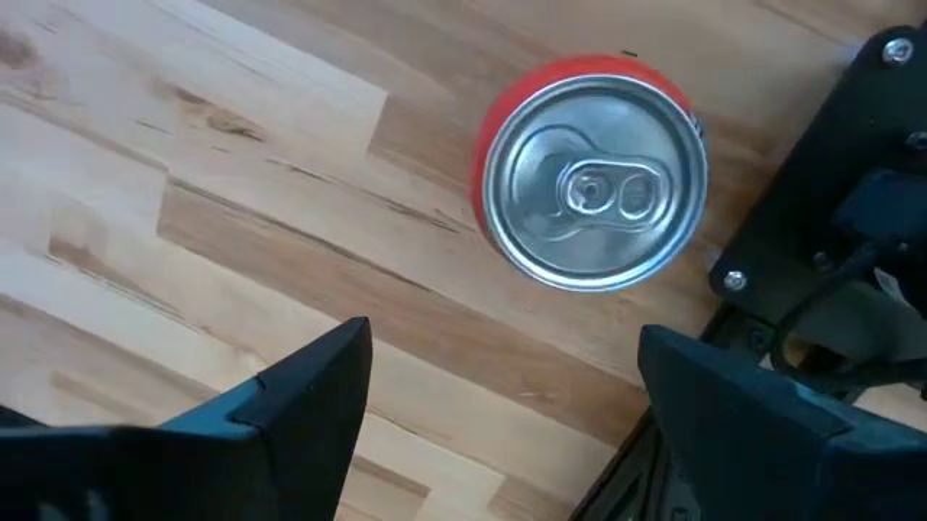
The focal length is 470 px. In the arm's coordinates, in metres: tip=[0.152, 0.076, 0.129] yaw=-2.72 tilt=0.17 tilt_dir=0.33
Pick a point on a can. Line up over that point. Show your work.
Can: pixel (590, 168)
Going straight down, the gripper lands at: (540, 204)
Error right in the image ≈ 0.014 m
Error up in the image ≈ 0.036 m
Image right, in the arm's axes = (cos(yaw), sin(yaw)) = (cos(-2.72), sin(-2.72)) = (-0.912, -0.409)
Image up, in the arm's axes = (-sin(yaw), cos(yaw)) = (0.409, -0.912)
Move = error right * image right + error up * image up = 0.014 * (-0.912, -0.409) + 0.036 * (0.409, -0.912) = (0.002, -0.039) m
New position = tip + move = (0.152, 0.076) + (0.002, -0.039) = (0.154, 0.037) m
Length of the move = sqrt(0.002^2 + (-0.039)^2) = 0.039 m
Lined up already (within 0.02 m)? 0.039 >= 0.02, so no
